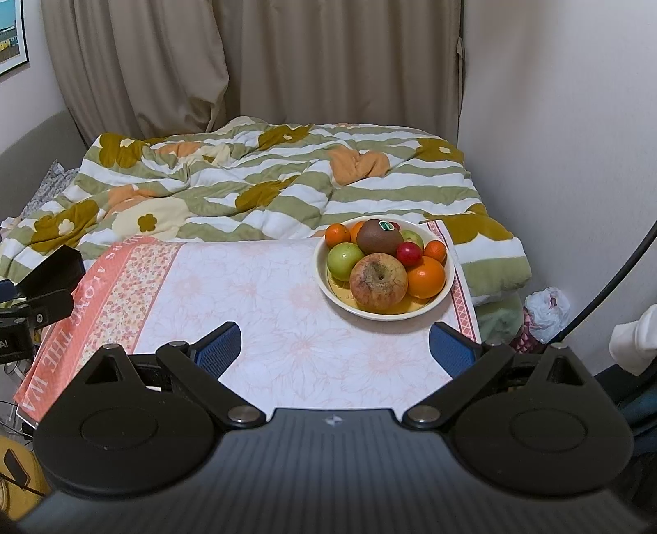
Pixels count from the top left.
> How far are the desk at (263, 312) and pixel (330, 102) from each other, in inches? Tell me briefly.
Looks like 51.1 inches.
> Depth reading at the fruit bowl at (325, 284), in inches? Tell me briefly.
16.0 inches from the camera.
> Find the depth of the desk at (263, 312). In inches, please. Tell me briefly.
Maybe 16.0 inches.
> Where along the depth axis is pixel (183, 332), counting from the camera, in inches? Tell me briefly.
It's 15.0 inches away.
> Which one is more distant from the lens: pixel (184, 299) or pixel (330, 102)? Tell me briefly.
Pixel (330, 102), it's more distant.
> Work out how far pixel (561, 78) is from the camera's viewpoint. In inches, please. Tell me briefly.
I'd say 21.4 inches.
